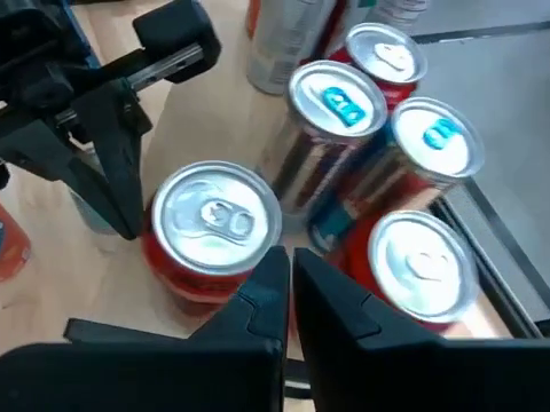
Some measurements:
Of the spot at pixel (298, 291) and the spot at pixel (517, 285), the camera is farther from the spot at pixel (517, 285).
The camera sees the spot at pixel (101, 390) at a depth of 34 millimetres.
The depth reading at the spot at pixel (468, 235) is 523 millimetres.
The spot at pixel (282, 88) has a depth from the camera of 355 millimetres.
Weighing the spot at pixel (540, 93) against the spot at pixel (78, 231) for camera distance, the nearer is the spot at pixel (78, 231).
